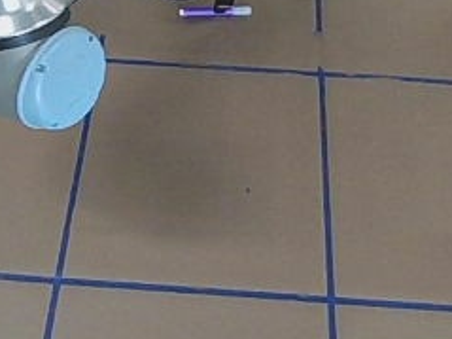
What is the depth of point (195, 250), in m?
1.048
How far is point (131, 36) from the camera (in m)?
1.294
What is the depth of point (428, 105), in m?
1.201
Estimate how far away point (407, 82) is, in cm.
122.9
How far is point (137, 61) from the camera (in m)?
1.254
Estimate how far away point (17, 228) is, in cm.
106.8
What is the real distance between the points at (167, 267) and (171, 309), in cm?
6.1
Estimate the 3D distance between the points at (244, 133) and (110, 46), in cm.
30.1
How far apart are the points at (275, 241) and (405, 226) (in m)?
0.205
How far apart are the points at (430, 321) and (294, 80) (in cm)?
44.8
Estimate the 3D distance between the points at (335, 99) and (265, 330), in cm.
41.8
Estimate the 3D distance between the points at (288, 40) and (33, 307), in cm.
63.4
